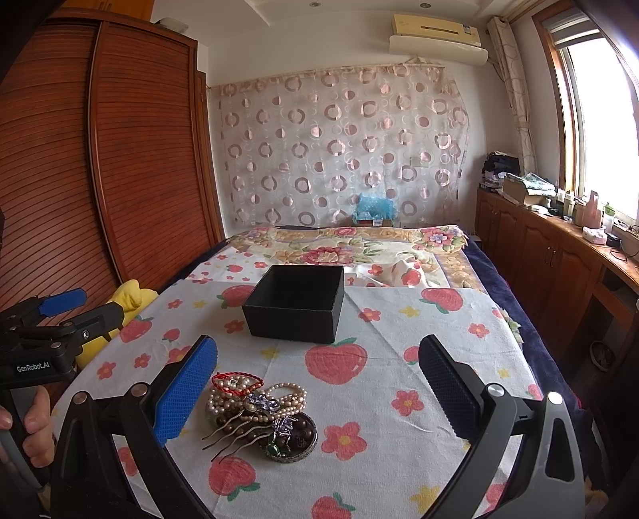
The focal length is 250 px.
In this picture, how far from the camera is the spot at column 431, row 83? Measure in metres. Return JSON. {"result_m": 1.447}
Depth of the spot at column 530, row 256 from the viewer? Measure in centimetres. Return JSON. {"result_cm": 109.7}
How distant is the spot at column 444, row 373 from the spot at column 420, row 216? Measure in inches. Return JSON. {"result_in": 85.1}
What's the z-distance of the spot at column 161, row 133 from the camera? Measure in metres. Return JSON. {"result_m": 0.871}
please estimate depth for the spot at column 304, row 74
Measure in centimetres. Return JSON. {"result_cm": 161.4}
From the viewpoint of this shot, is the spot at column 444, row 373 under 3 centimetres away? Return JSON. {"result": false}
